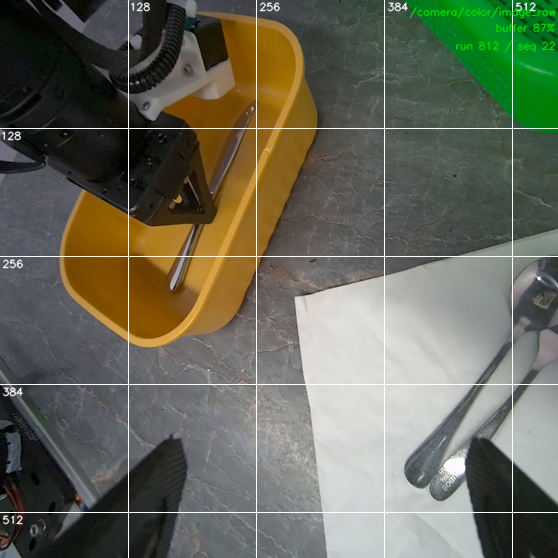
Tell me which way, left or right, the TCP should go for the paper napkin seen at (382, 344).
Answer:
right
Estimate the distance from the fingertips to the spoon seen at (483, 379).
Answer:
around 15.7 cm
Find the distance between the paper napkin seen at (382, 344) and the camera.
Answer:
around 23.7 cm
